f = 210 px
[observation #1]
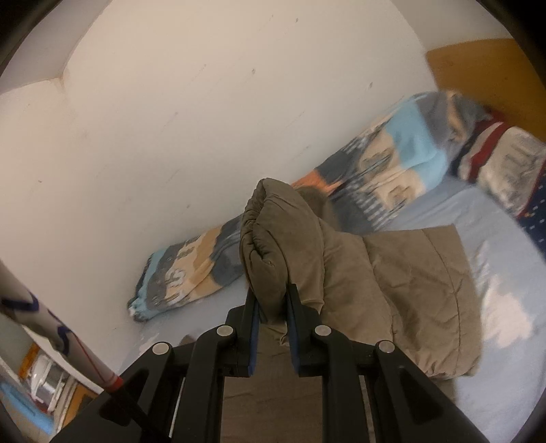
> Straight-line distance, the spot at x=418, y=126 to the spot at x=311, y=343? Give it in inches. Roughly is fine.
25 in
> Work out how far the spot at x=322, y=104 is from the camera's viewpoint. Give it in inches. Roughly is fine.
32 in
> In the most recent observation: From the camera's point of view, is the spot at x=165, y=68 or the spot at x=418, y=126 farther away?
The spot at x=165, y=68
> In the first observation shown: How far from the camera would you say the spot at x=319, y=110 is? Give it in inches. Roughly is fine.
32 in
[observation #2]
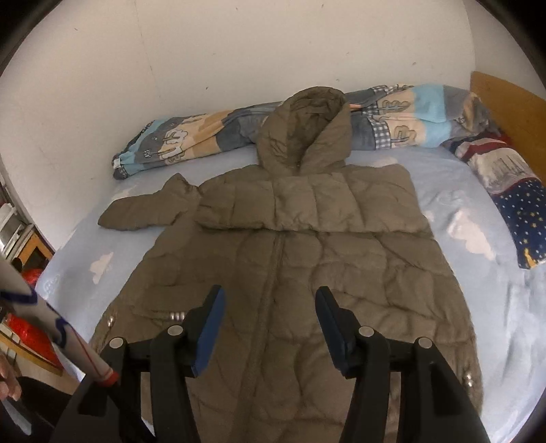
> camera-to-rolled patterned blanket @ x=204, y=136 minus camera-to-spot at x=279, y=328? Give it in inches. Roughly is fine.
19 in
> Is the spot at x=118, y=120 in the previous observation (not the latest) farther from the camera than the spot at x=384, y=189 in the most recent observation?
Yes
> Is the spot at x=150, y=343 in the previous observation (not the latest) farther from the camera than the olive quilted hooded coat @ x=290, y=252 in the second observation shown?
Yes
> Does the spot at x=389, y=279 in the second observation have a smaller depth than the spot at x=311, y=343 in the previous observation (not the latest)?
No
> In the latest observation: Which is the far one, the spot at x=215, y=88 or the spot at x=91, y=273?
The spot at x=215, y=88
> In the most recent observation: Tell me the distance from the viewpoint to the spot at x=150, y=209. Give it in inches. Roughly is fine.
19 in
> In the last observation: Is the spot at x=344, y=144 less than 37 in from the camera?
Yes
